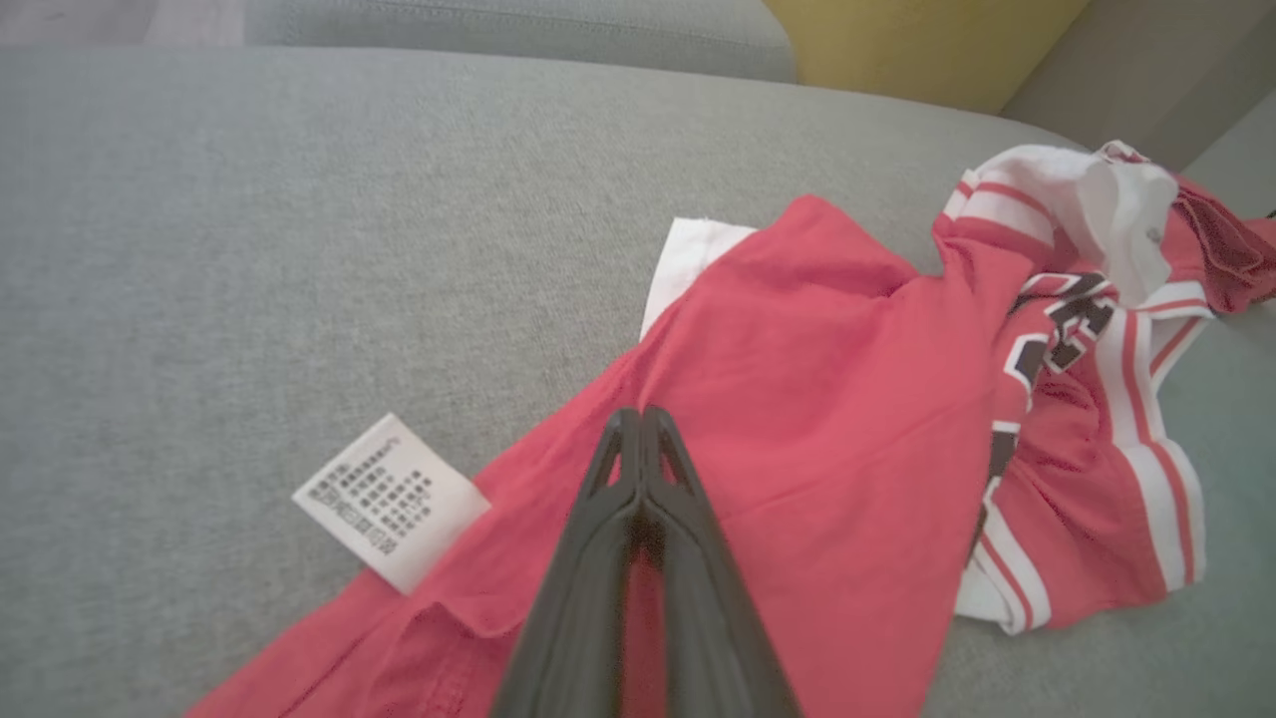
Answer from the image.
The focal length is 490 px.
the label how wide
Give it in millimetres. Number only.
31

